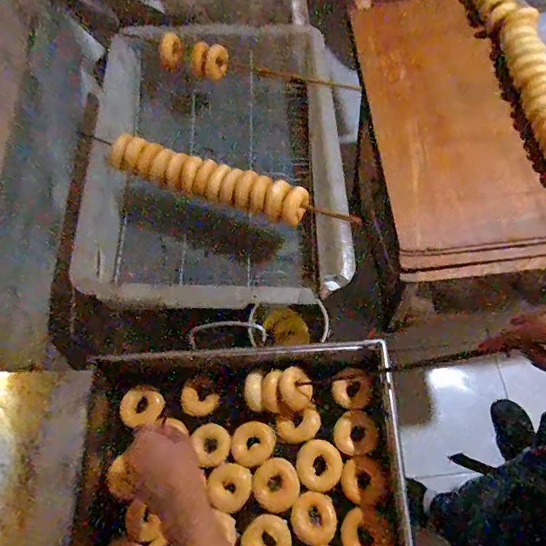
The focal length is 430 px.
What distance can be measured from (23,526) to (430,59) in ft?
3.709

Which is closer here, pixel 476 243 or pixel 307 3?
pixel 476 243

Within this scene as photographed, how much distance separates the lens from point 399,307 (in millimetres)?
808

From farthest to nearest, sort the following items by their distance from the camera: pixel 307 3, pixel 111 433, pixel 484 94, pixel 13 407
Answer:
pixel 307 3
pixel 484 94
pixel 111 433
pixel 13 407

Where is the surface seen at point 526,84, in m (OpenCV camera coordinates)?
(0.506, -0.377, 0.859)

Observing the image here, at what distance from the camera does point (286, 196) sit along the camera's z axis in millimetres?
758

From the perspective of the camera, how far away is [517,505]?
588 millimetres

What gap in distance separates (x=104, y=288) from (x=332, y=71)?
633 mm

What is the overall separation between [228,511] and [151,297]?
351mm

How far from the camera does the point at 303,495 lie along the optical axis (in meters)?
0.648

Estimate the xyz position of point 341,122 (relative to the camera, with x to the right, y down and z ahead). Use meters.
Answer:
(0.137, -0.301, 0.861)

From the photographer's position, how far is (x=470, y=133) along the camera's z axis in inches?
34.21

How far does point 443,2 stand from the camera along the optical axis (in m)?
0.974

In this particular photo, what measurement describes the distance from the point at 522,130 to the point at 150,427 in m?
0.882

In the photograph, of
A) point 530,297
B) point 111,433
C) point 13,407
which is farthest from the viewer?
point 530,297

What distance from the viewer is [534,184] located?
0.806 metres

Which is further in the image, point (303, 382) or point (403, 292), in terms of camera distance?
point (403, 292)

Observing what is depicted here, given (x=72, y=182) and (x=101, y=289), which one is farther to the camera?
(x=72, y=182)

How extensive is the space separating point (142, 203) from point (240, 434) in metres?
0.451

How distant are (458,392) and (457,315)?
13.8cm

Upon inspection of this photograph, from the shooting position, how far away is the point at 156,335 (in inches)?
27.67

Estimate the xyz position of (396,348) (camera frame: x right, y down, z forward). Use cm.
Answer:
(23.1, 14.0, 80.1)

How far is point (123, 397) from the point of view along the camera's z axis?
0.717m
